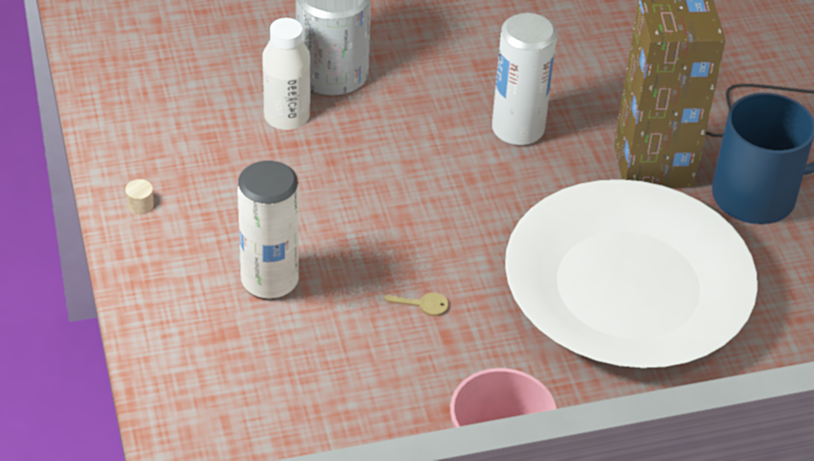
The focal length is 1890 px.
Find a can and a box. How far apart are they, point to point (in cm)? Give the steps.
Can: pixel (269, 229), depth ≈ 166.6 cm
Box: pixel (668, 91), depth ≈ 176.1 cm
Difference in the image plane ≈ 38.7 cm
Depth difference = 176.1 - 166.6 = 9.5 cm
Distance = √(difference in the image plane² + depth difference²) = √(38.7² + 9.5²) = 39.8 cm
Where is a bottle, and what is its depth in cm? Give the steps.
Location: (286, 76)
Opposite edges: (263, 73), (309, 73)
Size in the image = 309 - 263 = 46 px
Physical size ≈ 4.5 cm
Distance = focal length × physical size / size in the image = 1890 × 4.5 / 46 = 184.9 cm
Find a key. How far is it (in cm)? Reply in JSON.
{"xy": [425, 303], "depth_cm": 173.8}
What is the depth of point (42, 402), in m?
2.461
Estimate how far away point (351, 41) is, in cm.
187.9
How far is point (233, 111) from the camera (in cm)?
190.8
